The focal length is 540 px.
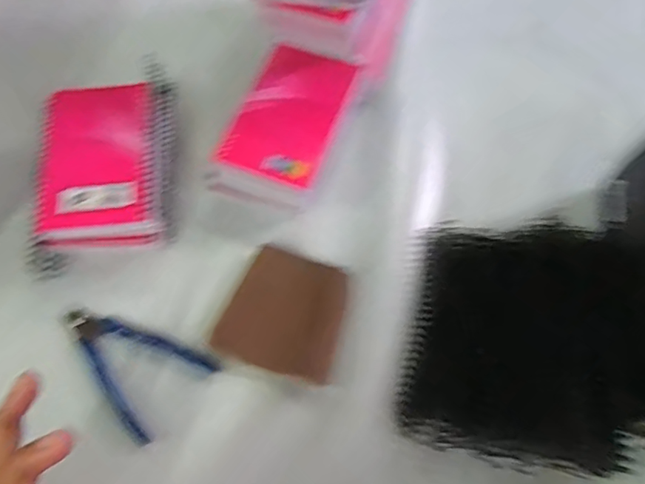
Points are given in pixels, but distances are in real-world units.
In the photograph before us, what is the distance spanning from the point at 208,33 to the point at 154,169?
0.560 ft

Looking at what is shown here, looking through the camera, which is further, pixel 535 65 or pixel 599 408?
pixel 535 65

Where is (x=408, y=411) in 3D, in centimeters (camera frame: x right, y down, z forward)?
(5.7, 11.5, 37.0)

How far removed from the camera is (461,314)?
1.272 feet

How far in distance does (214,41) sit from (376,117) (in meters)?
0.166

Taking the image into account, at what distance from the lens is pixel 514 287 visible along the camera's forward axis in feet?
1.263

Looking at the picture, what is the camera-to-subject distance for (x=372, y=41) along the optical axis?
1.512 feet

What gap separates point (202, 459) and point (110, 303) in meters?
0.133

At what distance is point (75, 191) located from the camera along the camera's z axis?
0.378 meters

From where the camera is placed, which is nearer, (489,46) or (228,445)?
(228,445)

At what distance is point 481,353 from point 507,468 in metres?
0.074

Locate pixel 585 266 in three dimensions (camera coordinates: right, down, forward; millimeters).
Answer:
(175, 16, 376)

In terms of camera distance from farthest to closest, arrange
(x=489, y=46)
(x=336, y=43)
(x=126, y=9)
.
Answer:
(x=489, y=46), (x=126, y=9), (x=336, y=43)

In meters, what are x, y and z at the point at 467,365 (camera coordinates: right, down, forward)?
(0.098, 0.084, 0.376)

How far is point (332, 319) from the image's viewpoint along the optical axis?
39.3 cm

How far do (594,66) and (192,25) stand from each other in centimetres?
42.2

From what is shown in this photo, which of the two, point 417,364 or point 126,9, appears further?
point 126,9

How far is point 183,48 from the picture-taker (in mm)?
497

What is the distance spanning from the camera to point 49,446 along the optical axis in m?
0.210

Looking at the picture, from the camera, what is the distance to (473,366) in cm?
37.5

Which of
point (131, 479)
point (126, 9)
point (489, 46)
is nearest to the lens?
point (131, 479)

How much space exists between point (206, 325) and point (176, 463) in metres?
0.096

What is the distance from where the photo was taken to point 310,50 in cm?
45.3
